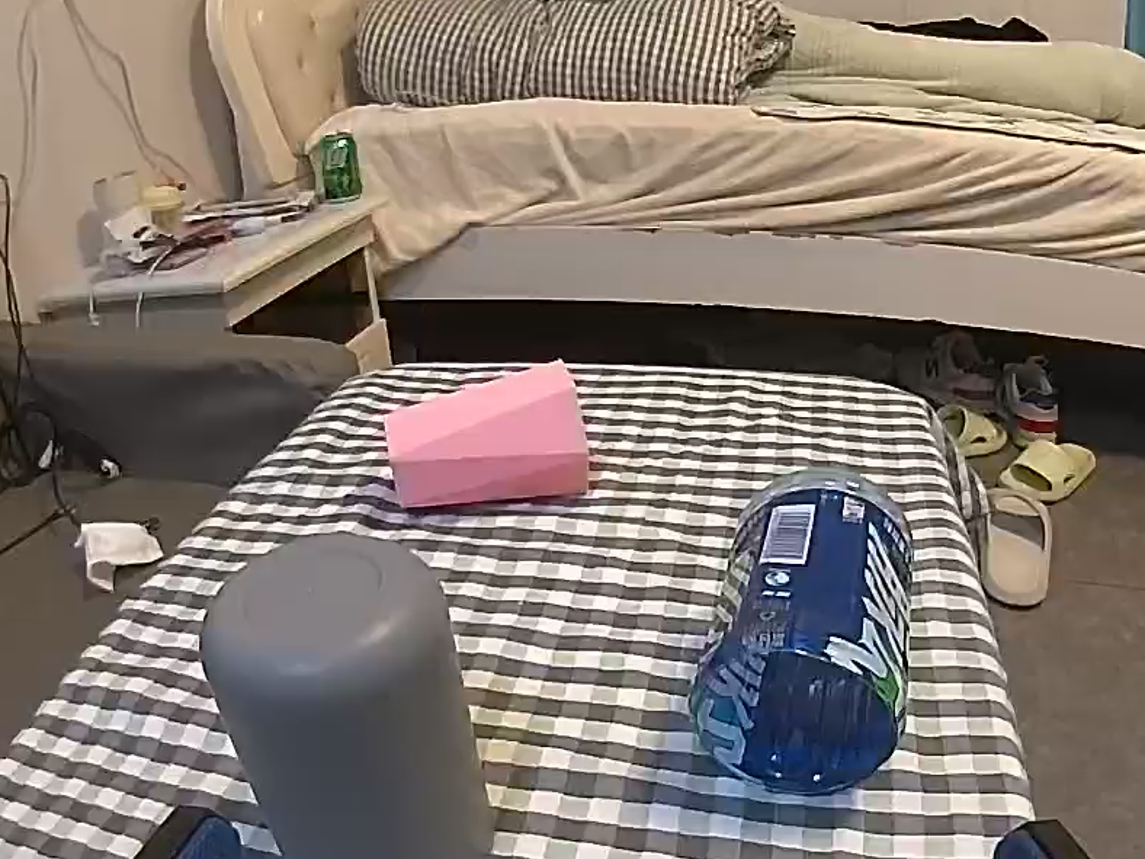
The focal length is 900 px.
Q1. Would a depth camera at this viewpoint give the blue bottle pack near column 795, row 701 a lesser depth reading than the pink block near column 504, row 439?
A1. Yes.

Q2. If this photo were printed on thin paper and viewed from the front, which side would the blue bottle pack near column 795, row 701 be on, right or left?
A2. Right.

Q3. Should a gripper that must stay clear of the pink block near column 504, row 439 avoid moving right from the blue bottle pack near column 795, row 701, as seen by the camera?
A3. No.

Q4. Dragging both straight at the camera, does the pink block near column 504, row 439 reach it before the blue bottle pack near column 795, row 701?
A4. No.

